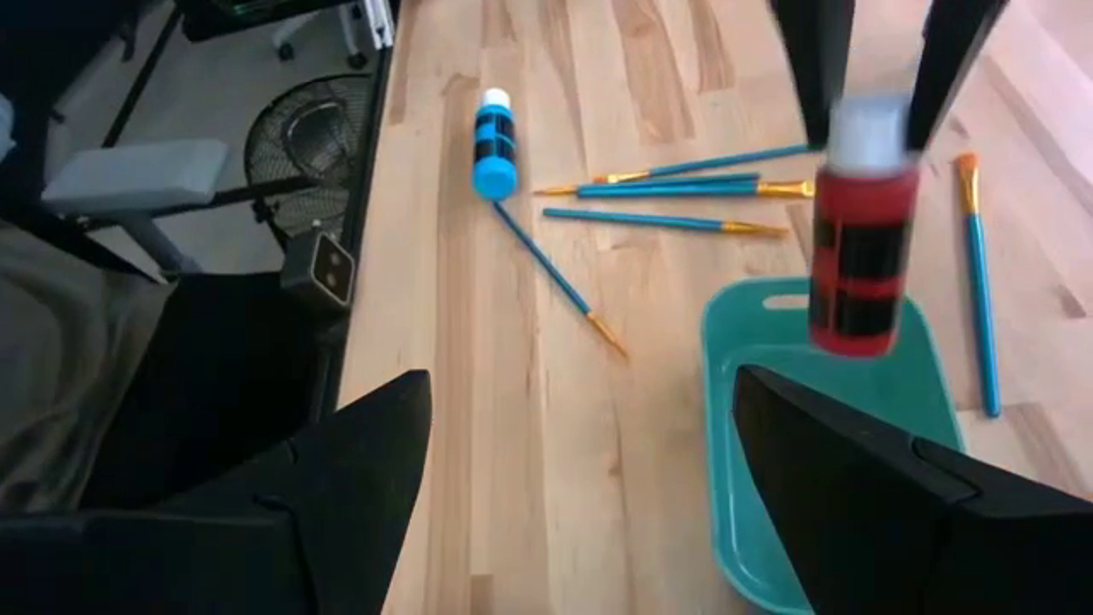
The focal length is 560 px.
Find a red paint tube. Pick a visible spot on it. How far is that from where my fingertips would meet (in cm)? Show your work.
Where the fingertips would meet: at (598, 397), depth ~ 10.9 cm
Red paint tube: at (866, 178), depth ~ 18.7 cm
Forward = object depth - fingertip depth = 18.7 - 10.9 = 7.8 cm
Right of the fingertips ~ 9.8 cm
Down from the fingertips ~ -6.0 cm
Distance = sqrt(forward**2 + right**2 + down**2) = sqrt(7.8**2 + 9.8**2 + (-6.0)**2) = 13.9 cm
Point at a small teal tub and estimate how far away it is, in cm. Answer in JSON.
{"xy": [890, 385], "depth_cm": 29.4}
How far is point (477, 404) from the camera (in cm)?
35.3
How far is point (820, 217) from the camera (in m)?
0.203
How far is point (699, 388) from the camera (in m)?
0.328
